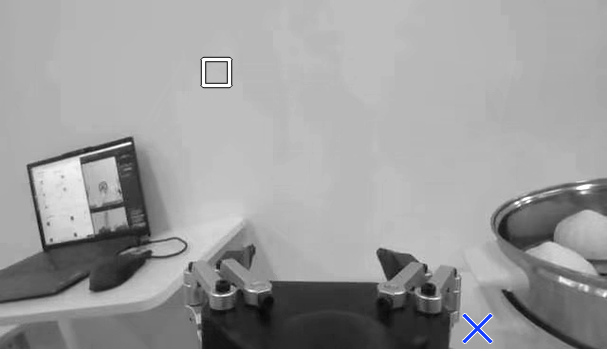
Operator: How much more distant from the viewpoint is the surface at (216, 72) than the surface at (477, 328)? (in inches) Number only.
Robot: 9.1
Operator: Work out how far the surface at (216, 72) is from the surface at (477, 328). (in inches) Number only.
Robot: 28.9
